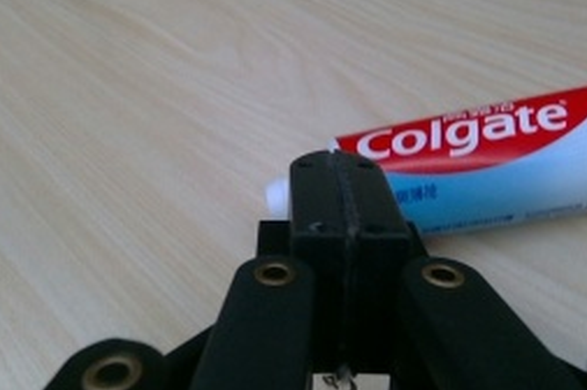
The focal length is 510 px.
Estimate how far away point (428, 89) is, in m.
0.219
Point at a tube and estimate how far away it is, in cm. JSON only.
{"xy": [555, 147], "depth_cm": 16.0}
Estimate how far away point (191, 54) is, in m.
0.252
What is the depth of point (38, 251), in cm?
20.0
